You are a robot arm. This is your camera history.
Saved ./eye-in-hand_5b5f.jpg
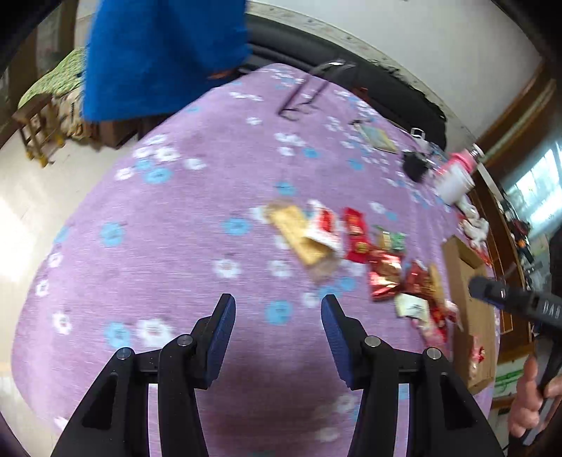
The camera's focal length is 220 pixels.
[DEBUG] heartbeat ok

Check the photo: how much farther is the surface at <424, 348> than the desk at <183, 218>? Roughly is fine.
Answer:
38 millimeters
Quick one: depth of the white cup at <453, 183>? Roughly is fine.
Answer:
411 millimeters
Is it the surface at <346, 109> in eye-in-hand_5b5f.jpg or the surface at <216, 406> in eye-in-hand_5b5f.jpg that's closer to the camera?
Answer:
the surface at <216, 406> in eye-in-hand_5b5f.jpg
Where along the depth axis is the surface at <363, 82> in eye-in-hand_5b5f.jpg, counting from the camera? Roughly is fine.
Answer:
1036 millimeters
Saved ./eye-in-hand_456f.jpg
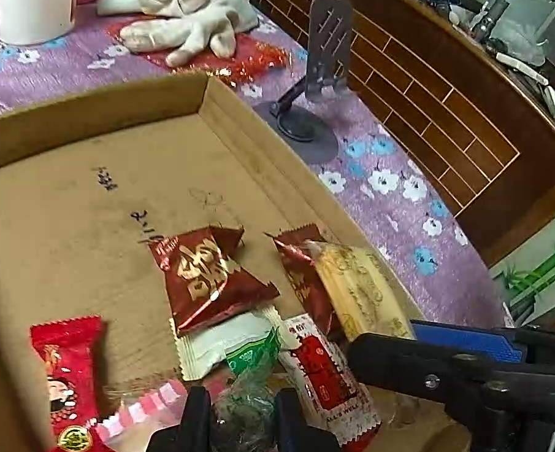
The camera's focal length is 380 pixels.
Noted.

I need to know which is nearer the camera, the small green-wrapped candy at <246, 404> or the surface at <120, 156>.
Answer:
the small green-wrapped candy at <246, 404>
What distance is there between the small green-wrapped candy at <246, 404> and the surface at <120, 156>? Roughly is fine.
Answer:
193 millimeters
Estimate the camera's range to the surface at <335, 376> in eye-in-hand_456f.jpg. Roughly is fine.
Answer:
175 millimeters
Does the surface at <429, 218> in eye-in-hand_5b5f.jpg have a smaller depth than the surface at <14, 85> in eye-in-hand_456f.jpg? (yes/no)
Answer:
no
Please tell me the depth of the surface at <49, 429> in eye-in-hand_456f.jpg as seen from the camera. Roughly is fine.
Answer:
126 millimeters
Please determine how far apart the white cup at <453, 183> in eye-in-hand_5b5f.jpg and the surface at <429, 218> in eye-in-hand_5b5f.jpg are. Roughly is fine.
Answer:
188 millimeters
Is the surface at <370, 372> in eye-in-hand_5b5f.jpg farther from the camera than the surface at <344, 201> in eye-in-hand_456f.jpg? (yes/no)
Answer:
no
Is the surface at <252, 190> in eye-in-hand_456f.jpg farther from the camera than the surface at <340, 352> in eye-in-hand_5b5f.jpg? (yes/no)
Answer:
yes
